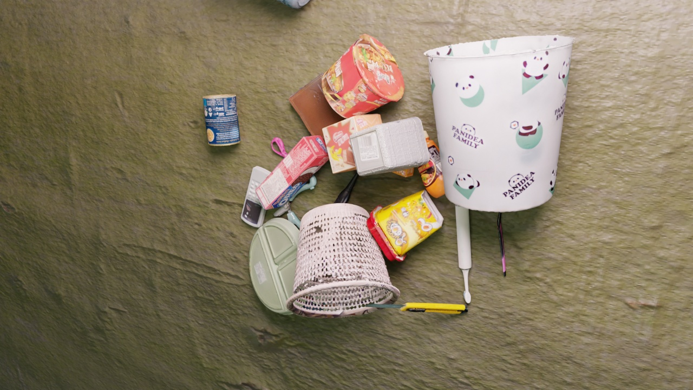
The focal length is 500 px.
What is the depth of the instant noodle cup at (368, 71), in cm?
95.2
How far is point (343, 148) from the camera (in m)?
0.937
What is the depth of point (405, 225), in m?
0.949
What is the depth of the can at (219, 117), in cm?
114.3
